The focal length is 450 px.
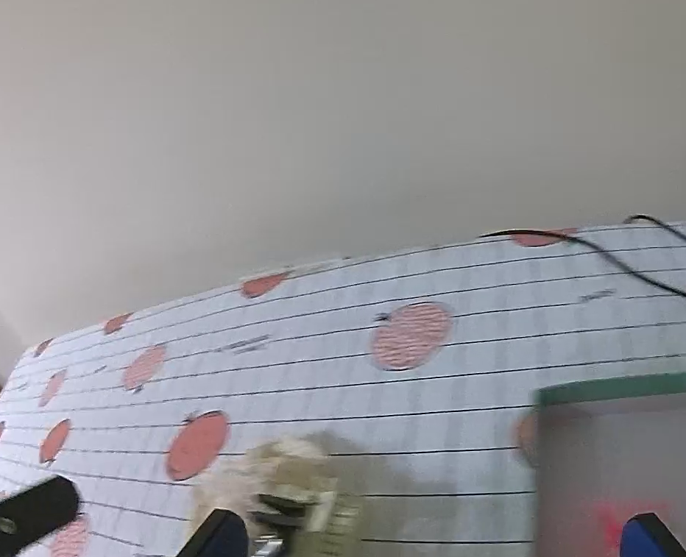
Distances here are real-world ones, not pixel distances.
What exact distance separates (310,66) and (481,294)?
27.7cm

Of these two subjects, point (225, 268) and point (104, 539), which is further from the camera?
point (225, 268)

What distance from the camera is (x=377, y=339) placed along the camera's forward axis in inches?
14.10

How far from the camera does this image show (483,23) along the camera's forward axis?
1.137ft

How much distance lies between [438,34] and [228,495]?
0.399 m

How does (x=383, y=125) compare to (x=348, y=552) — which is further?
(x=383, y=125)

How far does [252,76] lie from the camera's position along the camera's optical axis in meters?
0.434

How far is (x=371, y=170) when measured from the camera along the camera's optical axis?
1.553 feet

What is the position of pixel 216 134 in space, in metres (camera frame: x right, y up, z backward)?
(-0.147, 0.167, -0.484)

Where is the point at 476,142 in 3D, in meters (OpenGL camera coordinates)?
(0.124, 0.139, -0.422)

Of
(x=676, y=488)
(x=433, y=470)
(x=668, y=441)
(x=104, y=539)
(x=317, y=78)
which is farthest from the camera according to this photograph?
(x=317, y=78)

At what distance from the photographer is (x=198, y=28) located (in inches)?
16.09

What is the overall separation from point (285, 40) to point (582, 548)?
0.472 meters

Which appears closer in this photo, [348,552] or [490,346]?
[348,552]

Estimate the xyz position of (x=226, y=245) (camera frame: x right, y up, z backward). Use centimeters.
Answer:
(-15.2, 4.7, -57.8)

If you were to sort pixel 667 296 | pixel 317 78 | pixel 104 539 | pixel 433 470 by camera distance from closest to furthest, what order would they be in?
pixel 433 470 < pixel 667 296 < pixel 104 539 < pixel 317 78

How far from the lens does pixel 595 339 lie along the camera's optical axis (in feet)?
0.890

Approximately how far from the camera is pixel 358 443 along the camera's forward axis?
0.945ft

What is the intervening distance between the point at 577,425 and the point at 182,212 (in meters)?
0.512

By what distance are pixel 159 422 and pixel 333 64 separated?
0.377 meters

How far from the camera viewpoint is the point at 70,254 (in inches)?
26.45

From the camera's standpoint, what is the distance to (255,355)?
1.349ft

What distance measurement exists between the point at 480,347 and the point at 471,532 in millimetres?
137
